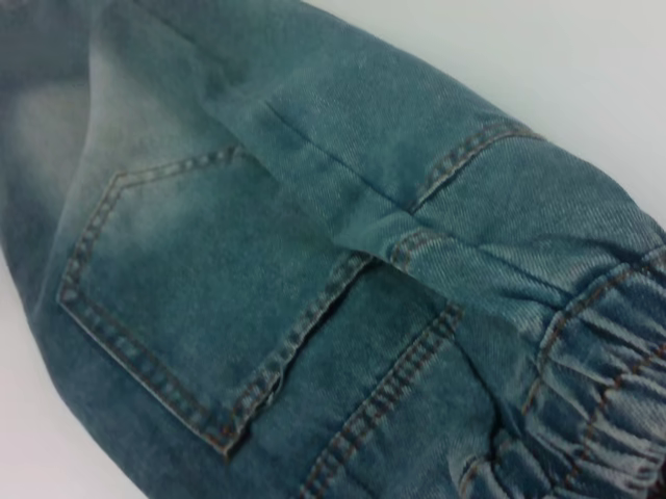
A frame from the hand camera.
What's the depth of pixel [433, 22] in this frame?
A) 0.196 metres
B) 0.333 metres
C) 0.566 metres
B
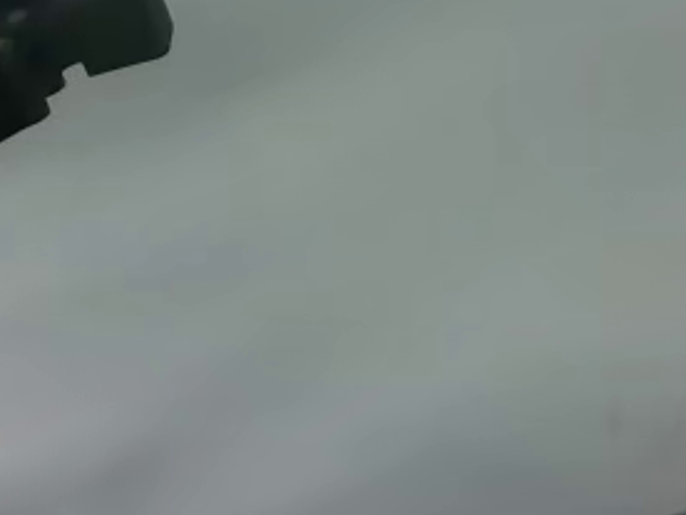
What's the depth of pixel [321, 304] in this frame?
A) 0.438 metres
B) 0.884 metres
A
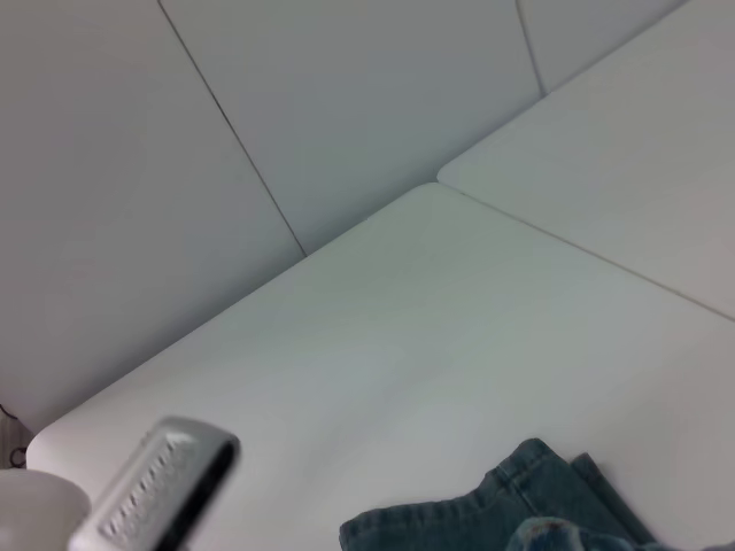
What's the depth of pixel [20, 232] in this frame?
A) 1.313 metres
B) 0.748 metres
B
